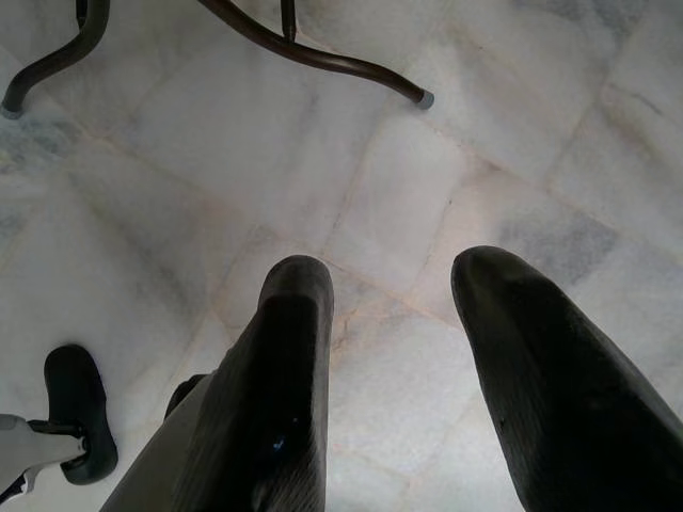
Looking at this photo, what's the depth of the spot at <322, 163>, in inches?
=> 25.8
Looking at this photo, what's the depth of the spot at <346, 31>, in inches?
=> 26.3
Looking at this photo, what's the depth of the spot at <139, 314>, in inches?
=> 25.0
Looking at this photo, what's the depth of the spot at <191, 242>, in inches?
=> 25.4
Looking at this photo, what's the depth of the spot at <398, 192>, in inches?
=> 25.9
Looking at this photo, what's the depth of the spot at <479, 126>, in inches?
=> 26.3
